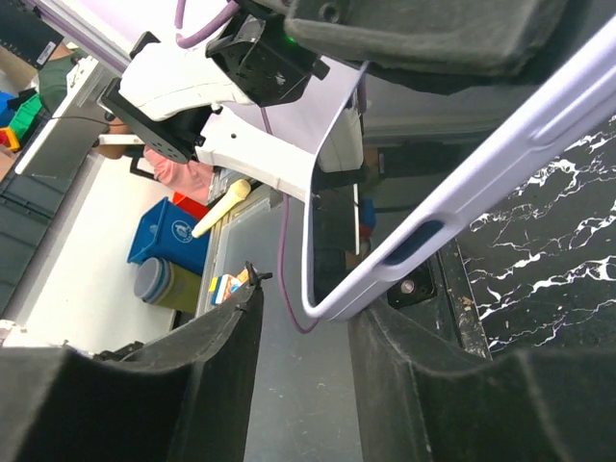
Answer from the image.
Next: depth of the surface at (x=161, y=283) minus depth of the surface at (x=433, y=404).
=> Approx. 2.12 m
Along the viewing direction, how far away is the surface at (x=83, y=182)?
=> Approx. 2.35 m
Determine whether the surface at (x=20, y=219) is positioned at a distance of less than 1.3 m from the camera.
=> No
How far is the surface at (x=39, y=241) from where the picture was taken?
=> Approx. 1.99 m
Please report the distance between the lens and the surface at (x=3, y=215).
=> Approx. 1.90 m
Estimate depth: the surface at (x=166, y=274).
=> Approx. 2.20 m
